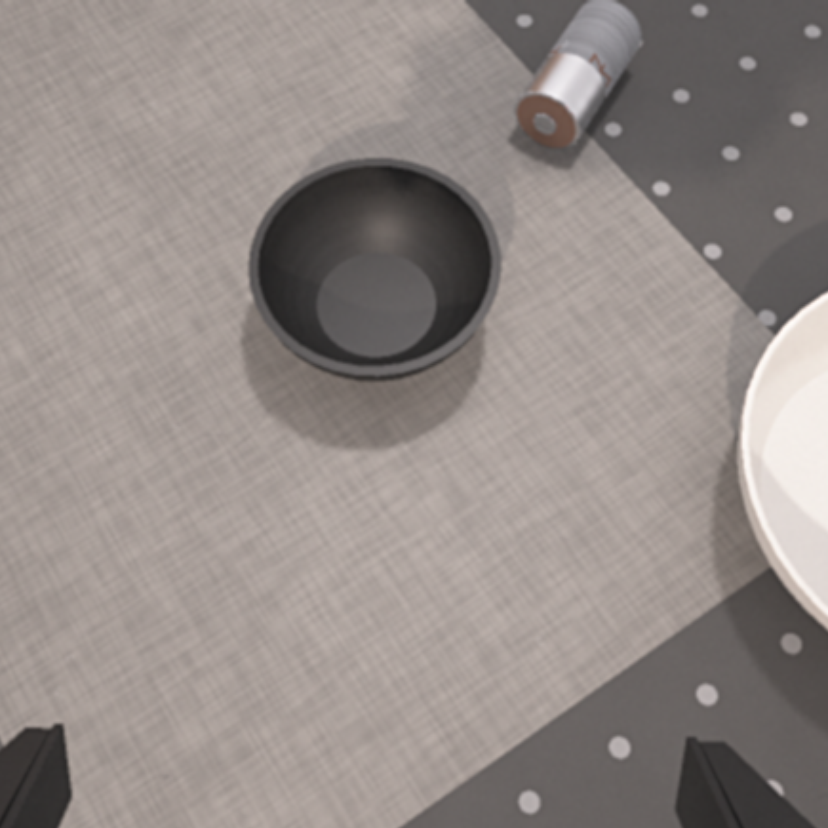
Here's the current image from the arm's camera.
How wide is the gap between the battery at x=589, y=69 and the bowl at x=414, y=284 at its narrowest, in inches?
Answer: 2.0 in
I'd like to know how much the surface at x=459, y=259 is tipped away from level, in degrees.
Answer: 55 degrees
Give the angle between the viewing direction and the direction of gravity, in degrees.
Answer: 24 degrees
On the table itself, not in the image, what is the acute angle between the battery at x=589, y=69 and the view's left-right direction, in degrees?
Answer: 59 degrees
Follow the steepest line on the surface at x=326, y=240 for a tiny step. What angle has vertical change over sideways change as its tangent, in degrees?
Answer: 48 degrees
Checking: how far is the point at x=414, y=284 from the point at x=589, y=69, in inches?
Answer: 3.9 in
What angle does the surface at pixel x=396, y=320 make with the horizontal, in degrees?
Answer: 0 degrees
